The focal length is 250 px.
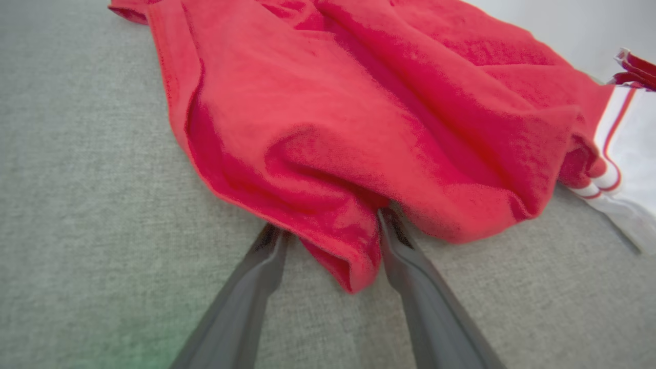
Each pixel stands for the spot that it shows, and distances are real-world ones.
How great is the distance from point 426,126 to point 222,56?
0.10 m

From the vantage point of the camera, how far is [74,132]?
0.328 feet

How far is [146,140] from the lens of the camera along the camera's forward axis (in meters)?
0.10

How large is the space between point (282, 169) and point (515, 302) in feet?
0.34

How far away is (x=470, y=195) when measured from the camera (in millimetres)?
107

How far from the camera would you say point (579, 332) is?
9.5 centimetres

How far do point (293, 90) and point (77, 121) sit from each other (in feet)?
0.31

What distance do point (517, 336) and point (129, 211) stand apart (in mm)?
145

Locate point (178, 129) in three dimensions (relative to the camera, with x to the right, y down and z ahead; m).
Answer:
(-0.057, -0.019, 0.096)

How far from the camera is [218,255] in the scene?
8.3 centimetres

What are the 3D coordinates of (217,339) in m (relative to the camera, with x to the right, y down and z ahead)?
(-0.024, 0.036, 0.056)

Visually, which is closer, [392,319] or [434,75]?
[392,319]

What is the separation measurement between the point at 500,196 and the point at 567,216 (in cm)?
6.1

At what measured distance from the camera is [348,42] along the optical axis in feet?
0.47

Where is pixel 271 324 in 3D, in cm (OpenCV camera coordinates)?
(-1.6, 4.4, 7.5)

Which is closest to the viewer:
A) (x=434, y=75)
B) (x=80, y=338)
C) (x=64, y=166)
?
(x=80, y=338)

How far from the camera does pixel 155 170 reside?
3.81 inches

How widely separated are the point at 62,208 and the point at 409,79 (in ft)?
0.49

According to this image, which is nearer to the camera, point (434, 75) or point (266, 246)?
point (266, 246)

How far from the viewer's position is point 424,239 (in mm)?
102

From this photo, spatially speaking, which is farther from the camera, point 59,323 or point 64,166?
point 64,166

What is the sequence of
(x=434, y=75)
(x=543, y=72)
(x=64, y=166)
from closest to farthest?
(x=64, y=166), (x=434, y=75), (x=543, y=72)

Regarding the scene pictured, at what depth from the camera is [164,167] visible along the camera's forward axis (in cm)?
9.8
